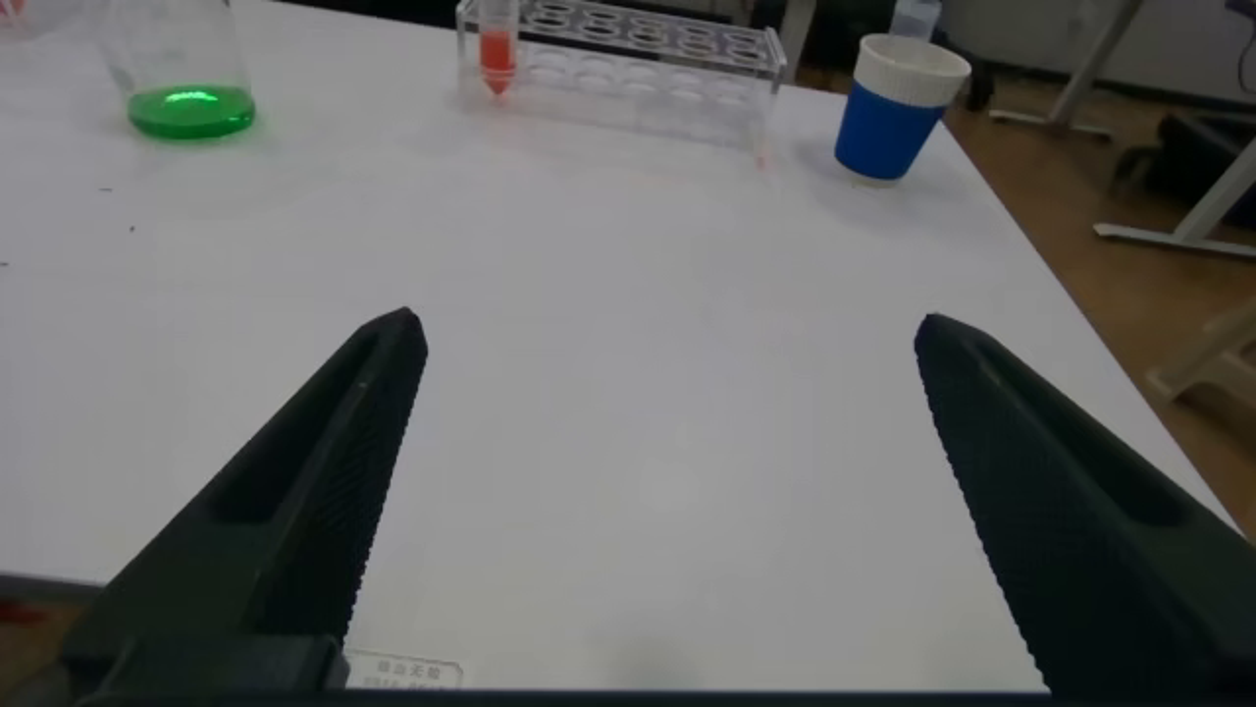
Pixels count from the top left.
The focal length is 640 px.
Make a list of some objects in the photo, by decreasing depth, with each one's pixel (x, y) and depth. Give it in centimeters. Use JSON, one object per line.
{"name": "clear plastic tube rack", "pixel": [583, 61], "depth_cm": 56.4}
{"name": "centrifuge tube with red liquid", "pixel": [507, 52], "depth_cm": 47.6}
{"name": "blue and white paper cup", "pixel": [903, 87], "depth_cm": 44.3}
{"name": "glass beaker with green liquid", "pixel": [177, 65], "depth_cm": 38.1}

